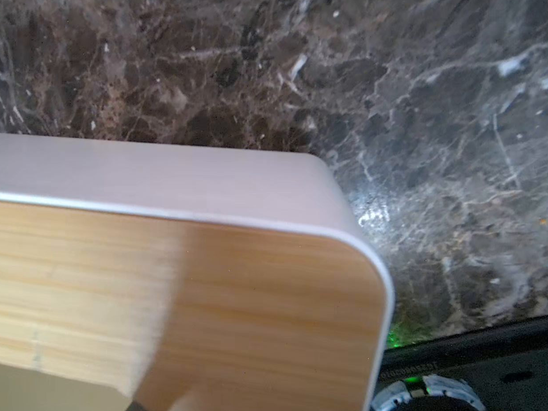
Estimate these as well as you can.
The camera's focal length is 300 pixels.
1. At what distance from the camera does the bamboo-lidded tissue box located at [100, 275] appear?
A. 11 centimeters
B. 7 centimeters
B
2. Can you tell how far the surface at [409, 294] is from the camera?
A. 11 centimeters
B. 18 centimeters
B
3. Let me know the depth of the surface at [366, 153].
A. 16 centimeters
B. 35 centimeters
A
